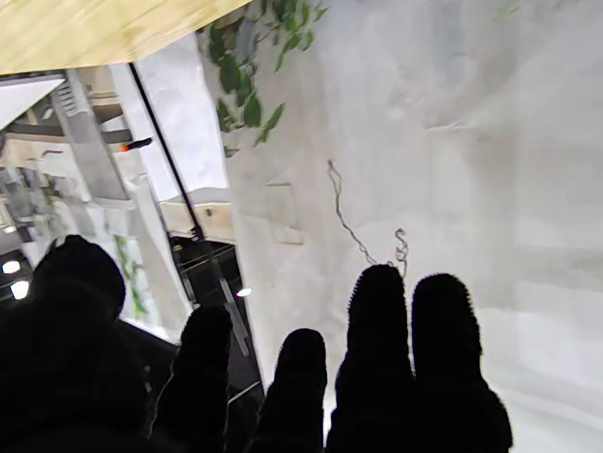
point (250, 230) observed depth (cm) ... 99.2
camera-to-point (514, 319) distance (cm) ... 54.5
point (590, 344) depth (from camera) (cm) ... 48.7
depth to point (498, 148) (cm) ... 52.0
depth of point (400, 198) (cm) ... 64.5
